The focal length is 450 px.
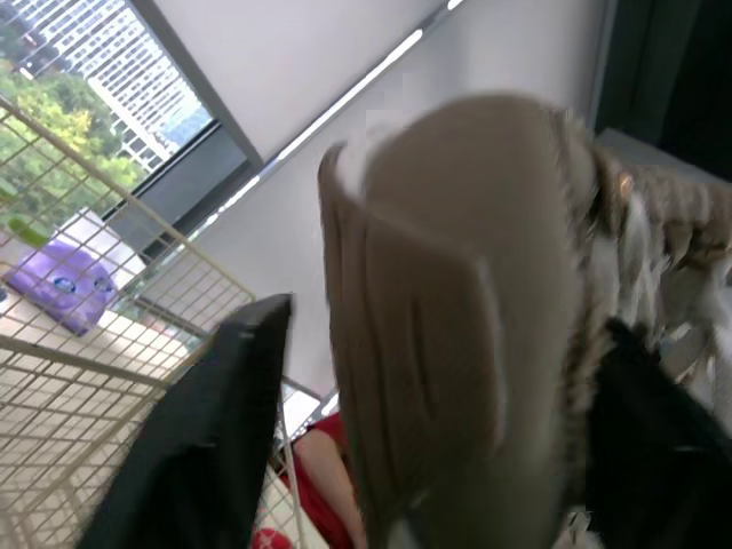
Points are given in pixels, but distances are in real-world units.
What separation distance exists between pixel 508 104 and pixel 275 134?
1.04m

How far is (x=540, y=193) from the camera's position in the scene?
0.215ft

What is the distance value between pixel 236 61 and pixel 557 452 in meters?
1.02

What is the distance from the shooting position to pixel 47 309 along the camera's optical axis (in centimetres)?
50.5

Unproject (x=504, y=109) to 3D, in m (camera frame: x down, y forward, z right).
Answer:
(-0.027, 0.072, 0.022)

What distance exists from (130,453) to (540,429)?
59 millimetres

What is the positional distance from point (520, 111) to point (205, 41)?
98.3 centimetres

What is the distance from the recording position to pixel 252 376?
7.6 centimetres

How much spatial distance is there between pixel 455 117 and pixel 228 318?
0.180 feet

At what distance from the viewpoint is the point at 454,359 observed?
0.06 metres

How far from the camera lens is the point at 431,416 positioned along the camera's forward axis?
0.218 feet

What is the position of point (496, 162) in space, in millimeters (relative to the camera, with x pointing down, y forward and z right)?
(-17, 68, 19)

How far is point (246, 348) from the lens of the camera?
0.07m

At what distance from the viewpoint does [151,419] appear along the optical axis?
66mm

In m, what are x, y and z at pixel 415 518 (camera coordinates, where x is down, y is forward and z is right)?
(0.038, 0.070, 0.007)

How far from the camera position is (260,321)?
0.08 meters

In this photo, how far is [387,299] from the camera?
68 millimetres
